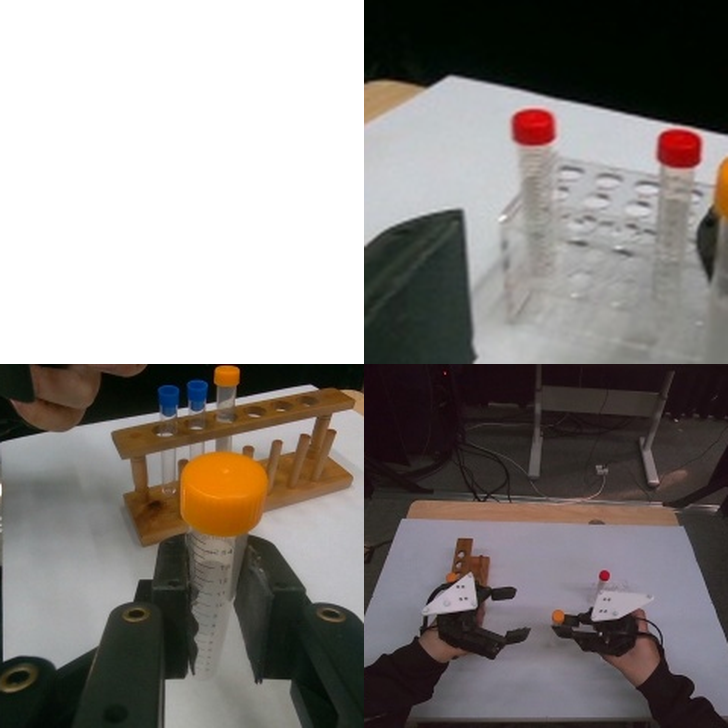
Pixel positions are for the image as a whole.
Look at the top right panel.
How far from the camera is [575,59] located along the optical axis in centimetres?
124.5

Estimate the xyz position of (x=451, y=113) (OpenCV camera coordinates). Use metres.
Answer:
(-0.085, -0.063, 0.602)

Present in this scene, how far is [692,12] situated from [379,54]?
839 millimetres

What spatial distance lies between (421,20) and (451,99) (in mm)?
924

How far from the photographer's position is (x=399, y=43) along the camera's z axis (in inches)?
62.28

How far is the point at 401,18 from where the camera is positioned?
1525mm

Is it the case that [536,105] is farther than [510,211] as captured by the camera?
Yes

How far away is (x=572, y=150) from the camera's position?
1.768ft

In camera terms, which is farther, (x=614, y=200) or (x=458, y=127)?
(x=458, y=127)

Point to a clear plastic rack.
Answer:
[600, 256]

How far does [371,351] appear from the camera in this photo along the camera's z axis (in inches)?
2.93

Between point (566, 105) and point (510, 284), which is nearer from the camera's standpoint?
point (510, 284)

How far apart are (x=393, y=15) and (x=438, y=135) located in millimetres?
1069

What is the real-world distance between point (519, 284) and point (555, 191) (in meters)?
0.06

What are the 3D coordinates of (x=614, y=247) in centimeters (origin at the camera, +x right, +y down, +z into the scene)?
(3.6, 3.4, 30.9)

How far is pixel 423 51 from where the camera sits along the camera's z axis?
5.051ft

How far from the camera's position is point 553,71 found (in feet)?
4.26

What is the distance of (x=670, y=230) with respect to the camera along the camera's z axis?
0.29 meters
